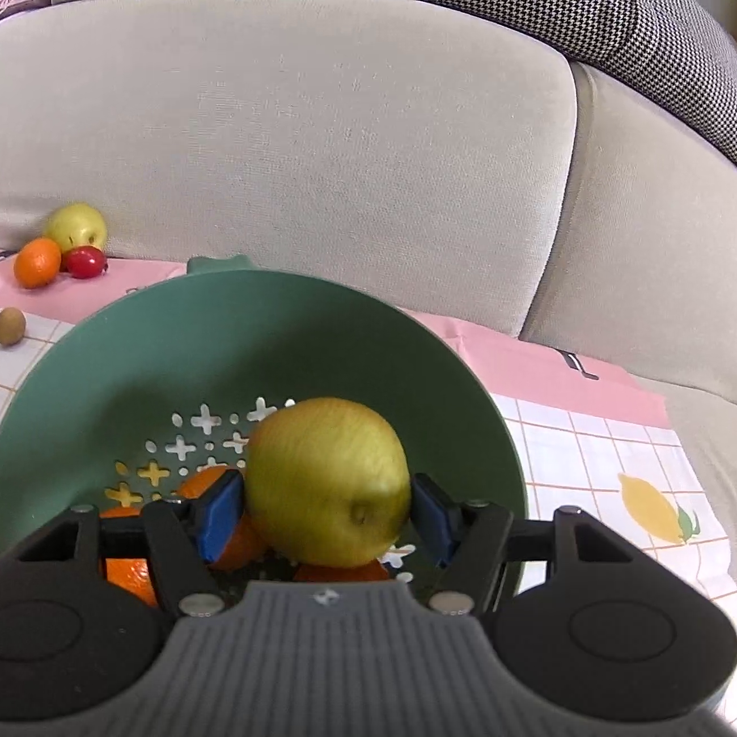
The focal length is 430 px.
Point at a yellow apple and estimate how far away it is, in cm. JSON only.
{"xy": [326, 464], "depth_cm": 11.9}
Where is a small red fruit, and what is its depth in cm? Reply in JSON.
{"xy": [83, 262], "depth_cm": 30.8}
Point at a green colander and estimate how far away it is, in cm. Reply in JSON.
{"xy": [152, 392], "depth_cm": 20.5}
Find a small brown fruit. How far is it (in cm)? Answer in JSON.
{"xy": [8, 326], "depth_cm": 23.9}
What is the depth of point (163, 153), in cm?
31.9
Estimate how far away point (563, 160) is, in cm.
31.0
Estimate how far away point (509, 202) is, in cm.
32.9
